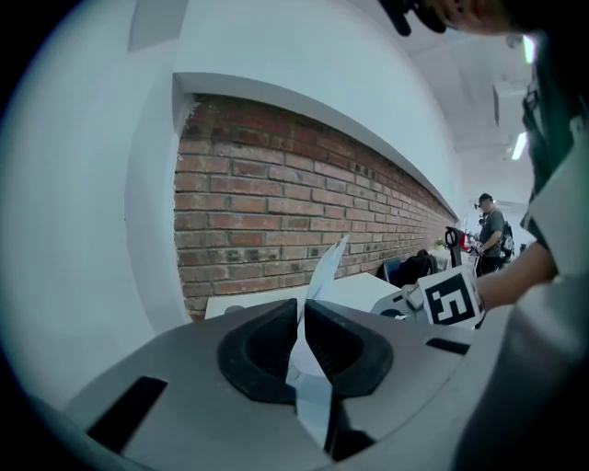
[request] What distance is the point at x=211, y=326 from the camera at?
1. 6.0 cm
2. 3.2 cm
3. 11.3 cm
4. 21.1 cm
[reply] 1
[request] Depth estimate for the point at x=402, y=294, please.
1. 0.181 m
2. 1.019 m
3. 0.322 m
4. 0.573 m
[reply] 1
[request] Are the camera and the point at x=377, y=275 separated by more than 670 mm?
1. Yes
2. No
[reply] 1
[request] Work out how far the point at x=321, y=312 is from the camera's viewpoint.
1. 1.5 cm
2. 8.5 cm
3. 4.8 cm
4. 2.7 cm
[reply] 2
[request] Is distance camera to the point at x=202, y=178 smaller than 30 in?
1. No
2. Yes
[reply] 2
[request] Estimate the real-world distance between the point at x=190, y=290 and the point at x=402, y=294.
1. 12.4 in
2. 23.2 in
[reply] 2
